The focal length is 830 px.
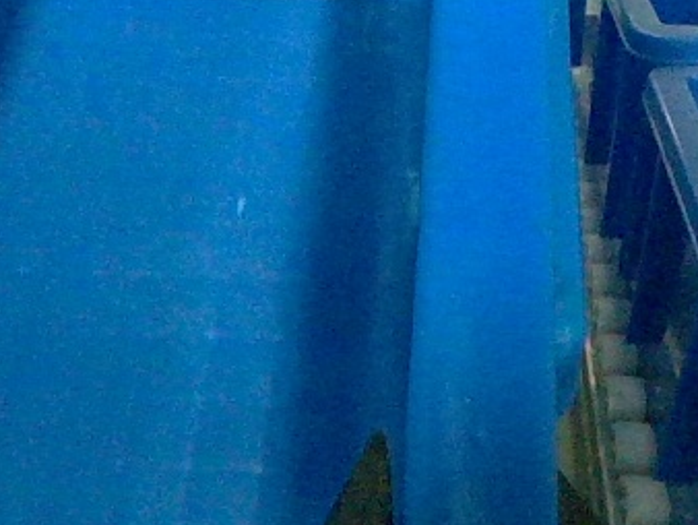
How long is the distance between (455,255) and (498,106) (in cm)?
2.0

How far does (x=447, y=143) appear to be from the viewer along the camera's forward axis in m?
0.10

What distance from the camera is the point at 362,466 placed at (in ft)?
0.27

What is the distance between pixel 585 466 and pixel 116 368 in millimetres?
289

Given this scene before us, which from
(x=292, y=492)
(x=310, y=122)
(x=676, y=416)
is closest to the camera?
(x=292, y=492)

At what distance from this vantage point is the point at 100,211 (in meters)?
0.28

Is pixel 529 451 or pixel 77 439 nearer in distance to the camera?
pixel 529 451

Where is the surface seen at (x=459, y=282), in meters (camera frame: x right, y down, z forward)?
(0.012, 0.002, 0.092)

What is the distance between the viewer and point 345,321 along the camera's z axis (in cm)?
25.8

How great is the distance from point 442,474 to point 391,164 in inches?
8.26

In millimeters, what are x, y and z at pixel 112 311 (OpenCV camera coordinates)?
(-76, 16, 266)

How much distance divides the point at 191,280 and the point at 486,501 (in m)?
0.20

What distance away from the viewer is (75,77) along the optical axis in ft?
1.02

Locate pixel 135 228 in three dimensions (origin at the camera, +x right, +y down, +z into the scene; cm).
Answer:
(-7.2, -1.2, 28.0)

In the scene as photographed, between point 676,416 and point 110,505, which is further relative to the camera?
point 676,416

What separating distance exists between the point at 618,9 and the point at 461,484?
1.355ft

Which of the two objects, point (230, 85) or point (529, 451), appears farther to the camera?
point (230, 85)

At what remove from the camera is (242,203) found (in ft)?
0.92

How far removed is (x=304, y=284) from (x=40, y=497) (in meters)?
0.10

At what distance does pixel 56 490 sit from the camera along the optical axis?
0.780ft

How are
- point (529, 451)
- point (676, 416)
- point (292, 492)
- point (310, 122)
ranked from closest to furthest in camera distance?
point (529, 451) < point (292, 492) < point (310, 122) < point (676, 416)

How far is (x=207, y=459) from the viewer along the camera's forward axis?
239 millimetres

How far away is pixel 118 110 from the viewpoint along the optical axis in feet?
0.99
